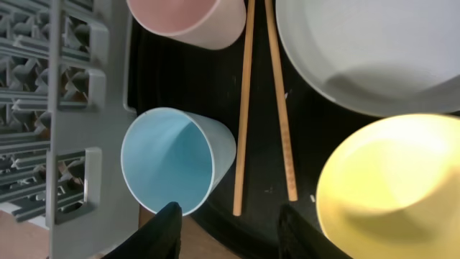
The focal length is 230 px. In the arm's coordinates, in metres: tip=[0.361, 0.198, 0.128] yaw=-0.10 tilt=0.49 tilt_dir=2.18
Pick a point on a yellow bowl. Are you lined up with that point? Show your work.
Yellow bowl: at (389, 191)
Spot straight below the gripper: (274, 157)
Error right in the picture ≈ 0.094 m
Error up in the picture ≈ -0.021 m
Picture right, in the arm's axes = (cos(yaw), sin(yaw)) = (cos(-0.10), sin(-0.10)) = (0.995, -0.100)
Picture up, in the arm's axes = (-sin(yaw), cos(yaw)) = (0.100, 0.995)
Move = error right × picture right + error up × picture up = 0.094 × (0.995, -0.100) + (-0.021) × (0.100, 0.995) = (0.091, -0.030) m
New position = tip + move = (0.361, 0.198) + (0.091, -0.030) = (0.452, 0.168) m
Distance to move = √(0.091² + (-0.030)²) = 0.096 m
Lined up (within 0.02 m)? 0.096 ≥ 0.02, so no
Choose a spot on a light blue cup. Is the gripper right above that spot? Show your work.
Light blue cup: at (180, 147)
Spot straight below the gripper: (274, 157)
Error right in the picture ≈ -0.083 m
Error up in the picture ≈ 0.010 m
Picture right, in the arm's axes = (cos(yaw), sin(yaw)) = (cos(-0.10), sin(-0.10)) = (0.995, -0.100)
Picture up, in the arm's axes = (-sin(yaw), cos(yaw)) = (0.100, 0.995)
Move = error right × picture right + error up × picture up = -0.083 × (0.995, -0.100) + 0.010 × (0.100, 0.995) = (-0.082, 0.018) m
New position = tip + move = (0.361, 0.198) + (-0.082, 0.018) = (0.279, 0.216) m
Distance to move = √((-0.082)² + 0.018²) = 0.084 m
Lined up (within 0.02 m)? 0.084 ≥ 0.02, so no
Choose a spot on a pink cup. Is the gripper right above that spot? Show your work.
Pink cup: at (203, 22)
Spot straight below the gripper: (274, 157)
Error right in the picture ≈ -0.035 m
Error up in the picture ≈ 0.099 m
Picture right, in the arm's axes = (cos(yaw), sin(yaw)) = (cos(-0.10), sin(-0.10)) = (0.995, -0.100)
Picture up, in the arm's axes = (-sin(yaw), cos(yaw)) = (0.100, 0.995)
Move = error right × picture right + error up × picture up = -0.035 × (0.995, -0.100) + 0.099 × (0.100, 0.995) = (-0.025, 0.102) m
New position = tip + move = (0.361, 0.198) + (-0.025, 0.102) = (0.336, 0.300) m
Distance to move = √((-0.025)² + 0.102²) = 0.105 m
Lined up (within 0.02 m)? 0.105 ≥ 0.02, so no
